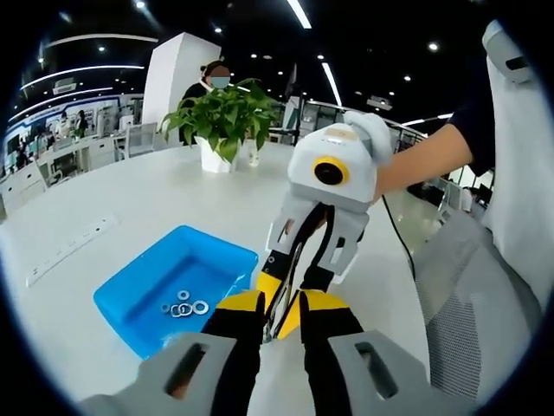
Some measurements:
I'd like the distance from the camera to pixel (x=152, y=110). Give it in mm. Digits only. 2304
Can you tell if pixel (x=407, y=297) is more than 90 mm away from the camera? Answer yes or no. yes
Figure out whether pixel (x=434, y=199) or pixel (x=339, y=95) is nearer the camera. pixel (x=434, y=199)
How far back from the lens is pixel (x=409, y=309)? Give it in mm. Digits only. 195
